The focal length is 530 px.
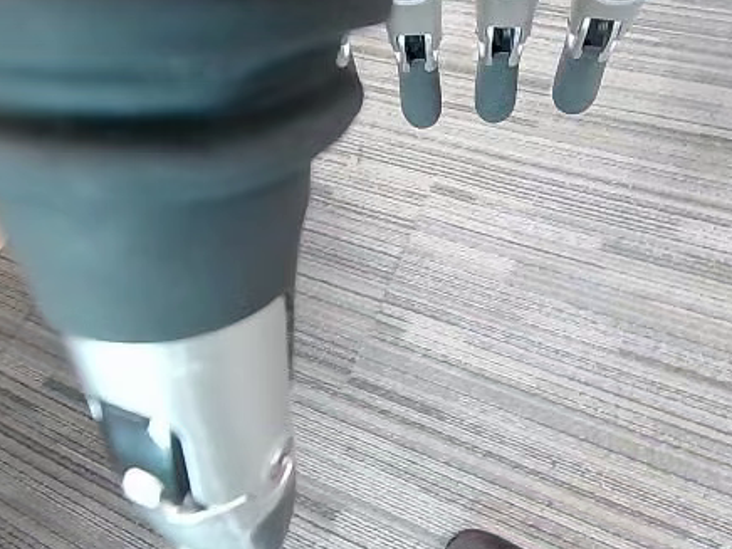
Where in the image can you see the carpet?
[637,303]

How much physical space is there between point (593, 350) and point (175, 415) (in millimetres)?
522

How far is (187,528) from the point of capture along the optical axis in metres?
0.082

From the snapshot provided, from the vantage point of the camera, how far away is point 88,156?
0.171 ft

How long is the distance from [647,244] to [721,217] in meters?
0.080

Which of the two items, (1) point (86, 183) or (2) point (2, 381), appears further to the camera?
(2) point (2, 381)

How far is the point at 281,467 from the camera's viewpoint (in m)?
0.084

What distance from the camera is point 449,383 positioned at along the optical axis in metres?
0.545

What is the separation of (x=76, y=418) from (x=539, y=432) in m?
0.513

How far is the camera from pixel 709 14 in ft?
2.030

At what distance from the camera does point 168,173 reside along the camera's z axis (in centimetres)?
5.4

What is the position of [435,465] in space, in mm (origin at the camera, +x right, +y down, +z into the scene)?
(69, 189, 522)

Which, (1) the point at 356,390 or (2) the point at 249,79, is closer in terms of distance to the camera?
(2) the point at 249,79

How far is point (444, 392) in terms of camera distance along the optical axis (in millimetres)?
544

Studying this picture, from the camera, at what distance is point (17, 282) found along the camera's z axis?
725 millimetres

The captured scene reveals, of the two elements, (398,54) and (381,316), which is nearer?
(398,54)

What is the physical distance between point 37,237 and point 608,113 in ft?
2.185

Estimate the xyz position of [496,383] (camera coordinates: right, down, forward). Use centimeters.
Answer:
(13.3, 11.2, 53.4)
